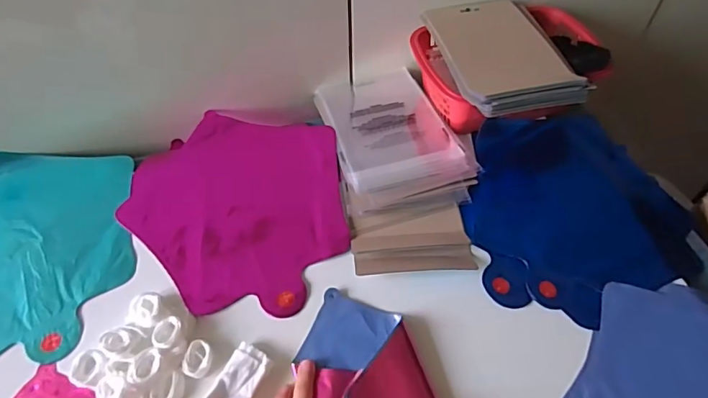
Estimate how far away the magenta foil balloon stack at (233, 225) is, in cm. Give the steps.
Edge pixels: (116, 214), (345, 214)
Physical size: about 24.5 cm
Apparent size = 345 - 116 = 229 px
Focal length: about 480 px
Depth = focal length * physical size / apparent size = 480 * 24.5 / 229 = 51.4 cm
